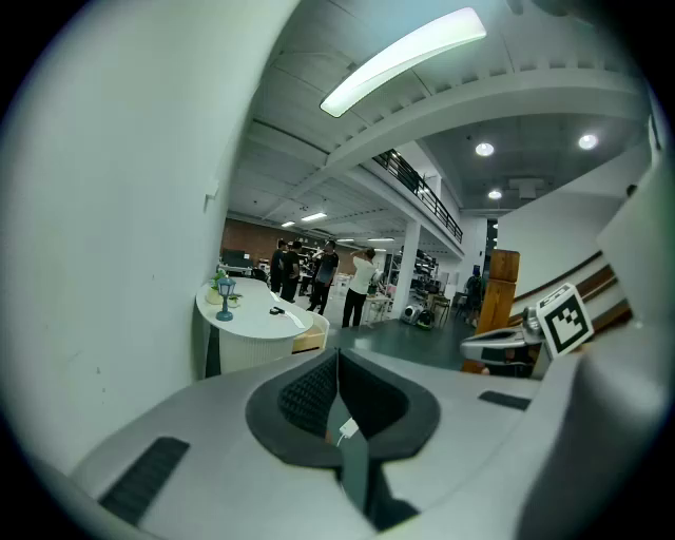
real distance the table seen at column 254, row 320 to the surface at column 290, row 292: 238 cm
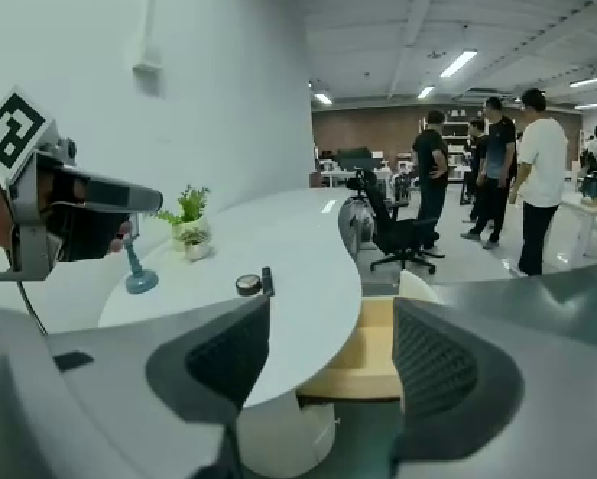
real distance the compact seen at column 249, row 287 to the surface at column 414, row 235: 178 cm
